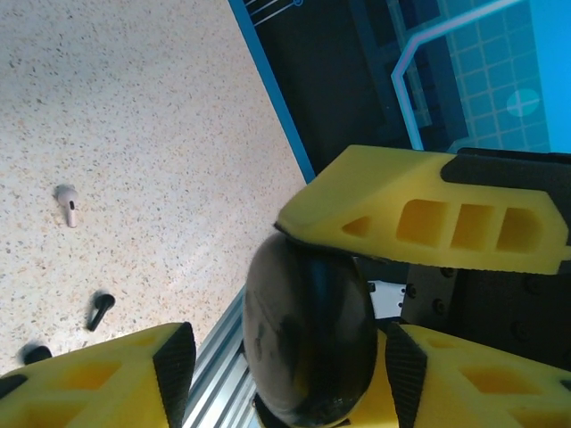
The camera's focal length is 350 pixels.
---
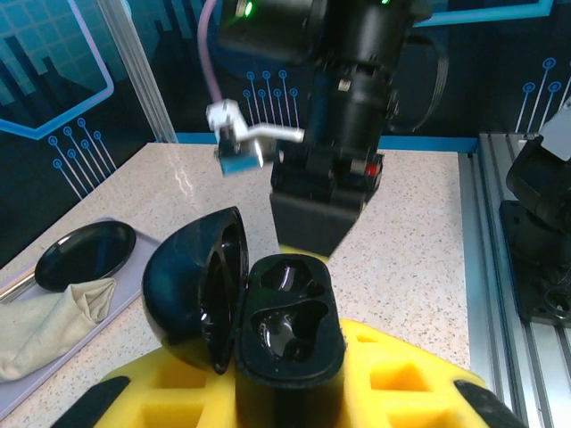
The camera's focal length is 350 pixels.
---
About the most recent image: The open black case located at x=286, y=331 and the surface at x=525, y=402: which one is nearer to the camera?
the open black case located at x=286, y=331
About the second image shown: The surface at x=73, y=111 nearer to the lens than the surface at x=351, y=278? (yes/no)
no
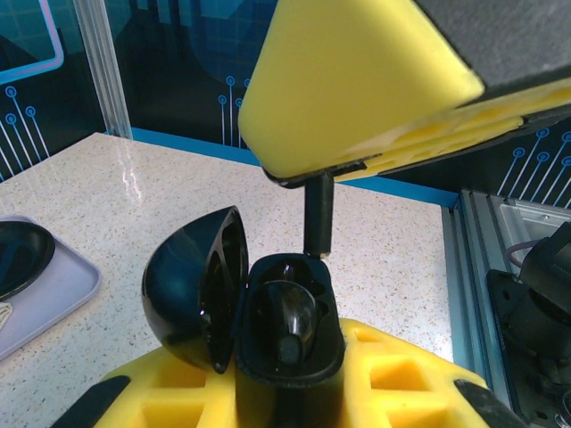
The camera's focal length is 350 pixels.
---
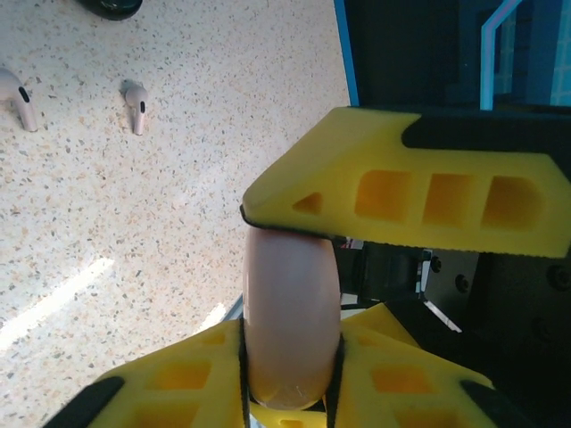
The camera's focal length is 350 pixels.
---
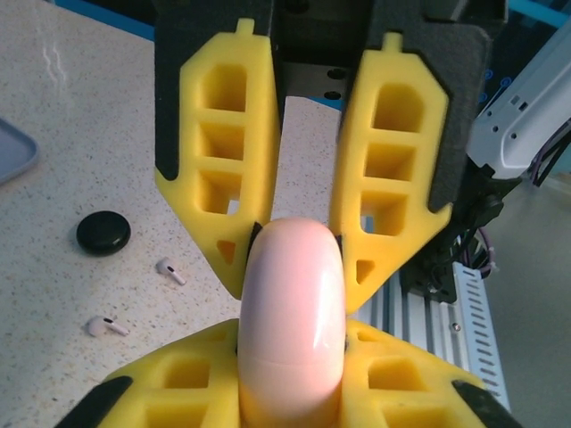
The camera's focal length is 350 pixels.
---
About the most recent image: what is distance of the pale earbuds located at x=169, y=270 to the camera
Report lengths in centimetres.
34.0 cm
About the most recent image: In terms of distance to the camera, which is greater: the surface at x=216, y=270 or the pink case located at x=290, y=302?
the surface at x=216, y=270
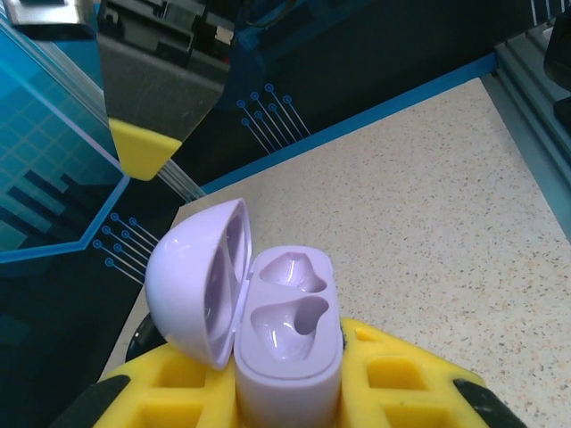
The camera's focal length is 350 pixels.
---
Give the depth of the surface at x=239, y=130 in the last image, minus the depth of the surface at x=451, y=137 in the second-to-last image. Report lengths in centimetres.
70.4 cm
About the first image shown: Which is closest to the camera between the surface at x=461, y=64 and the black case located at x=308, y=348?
the black case located at x=308, y=348
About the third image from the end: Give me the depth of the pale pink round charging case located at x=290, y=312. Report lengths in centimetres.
6.8 cm
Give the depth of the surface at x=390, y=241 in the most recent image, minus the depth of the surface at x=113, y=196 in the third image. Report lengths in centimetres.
-11.2 cm
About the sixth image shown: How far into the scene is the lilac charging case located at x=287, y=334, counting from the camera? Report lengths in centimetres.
6.8 cm
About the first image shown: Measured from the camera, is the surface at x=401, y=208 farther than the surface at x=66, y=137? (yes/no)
no
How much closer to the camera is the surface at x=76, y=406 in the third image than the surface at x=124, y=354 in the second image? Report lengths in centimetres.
36.0 cm
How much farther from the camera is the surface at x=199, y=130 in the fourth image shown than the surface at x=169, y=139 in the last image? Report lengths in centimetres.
12.8 cm
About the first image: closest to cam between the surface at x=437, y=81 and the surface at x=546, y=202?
the surface at x=546, y=202
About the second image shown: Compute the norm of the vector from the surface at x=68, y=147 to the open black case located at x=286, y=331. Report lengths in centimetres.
75.5 cm
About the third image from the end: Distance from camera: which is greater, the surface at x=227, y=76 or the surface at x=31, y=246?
the surface at x=227, y=76
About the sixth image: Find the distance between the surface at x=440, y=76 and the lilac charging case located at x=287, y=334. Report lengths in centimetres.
68.8 cm
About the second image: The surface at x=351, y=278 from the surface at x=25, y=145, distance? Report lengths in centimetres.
59.4 cm
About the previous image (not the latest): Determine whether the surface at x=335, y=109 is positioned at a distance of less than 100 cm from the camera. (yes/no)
yes
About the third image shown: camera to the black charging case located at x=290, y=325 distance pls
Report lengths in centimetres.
5.6 cm
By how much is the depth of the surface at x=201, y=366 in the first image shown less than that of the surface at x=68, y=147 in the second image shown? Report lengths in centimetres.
28.1 cm
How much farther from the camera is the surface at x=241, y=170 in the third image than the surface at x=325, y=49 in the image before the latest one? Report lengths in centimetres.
53.4 cm
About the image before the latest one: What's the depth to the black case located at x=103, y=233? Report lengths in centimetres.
33.8 cm
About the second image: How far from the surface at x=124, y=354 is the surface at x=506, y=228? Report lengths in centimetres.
51.5 cm
